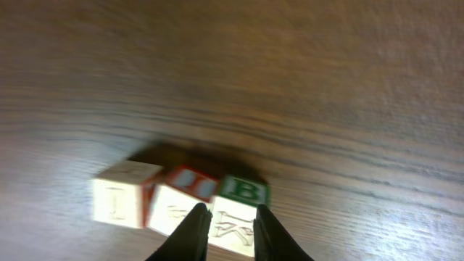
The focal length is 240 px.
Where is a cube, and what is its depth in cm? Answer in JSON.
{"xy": [125, 182], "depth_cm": 13.3}
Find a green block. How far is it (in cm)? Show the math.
Position in the image: (247, 191)
Edge pixels: (221, 184), (269, 197)
Span in the image = sqrt((269 - 221)**2 + (197 - 184)**2) = 50 px
Physical span ~ 2.8 cm
Depth = focal length * physical span / span in the image = 240 * 2.8 / 50 = 13.4 cm
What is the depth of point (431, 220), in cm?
13.6
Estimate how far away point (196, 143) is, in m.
0.152
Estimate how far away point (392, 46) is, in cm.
12.1
